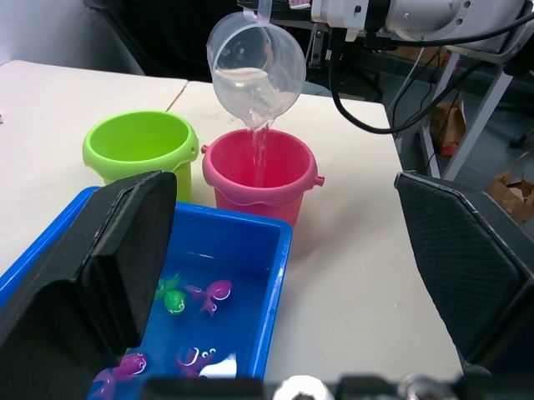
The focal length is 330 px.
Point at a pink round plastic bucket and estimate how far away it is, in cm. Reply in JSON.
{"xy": [236, 189], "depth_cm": 27.5}
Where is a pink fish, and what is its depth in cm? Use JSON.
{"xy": [195, 362], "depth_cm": 23.2}
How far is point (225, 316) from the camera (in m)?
0.261
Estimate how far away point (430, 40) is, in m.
0.254
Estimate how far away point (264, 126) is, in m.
0.336
